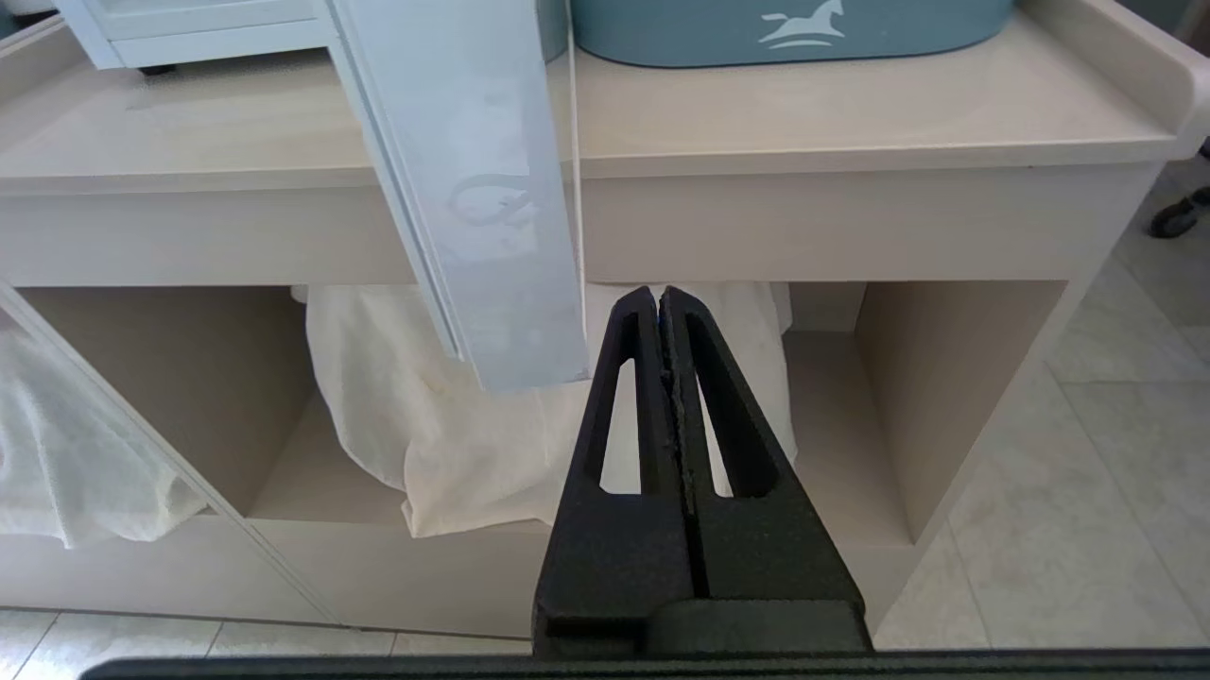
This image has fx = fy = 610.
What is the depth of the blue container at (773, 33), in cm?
43.6
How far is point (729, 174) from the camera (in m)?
0.36
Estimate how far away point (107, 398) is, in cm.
61.3
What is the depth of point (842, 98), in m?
0.39
